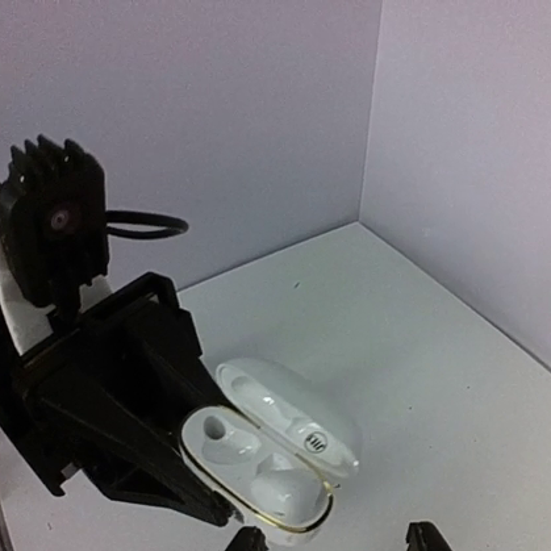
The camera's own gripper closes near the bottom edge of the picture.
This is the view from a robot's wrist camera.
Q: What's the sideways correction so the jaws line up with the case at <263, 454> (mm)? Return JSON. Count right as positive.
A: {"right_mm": -21}
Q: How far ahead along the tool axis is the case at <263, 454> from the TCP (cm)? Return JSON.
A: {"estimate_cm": 3.7}
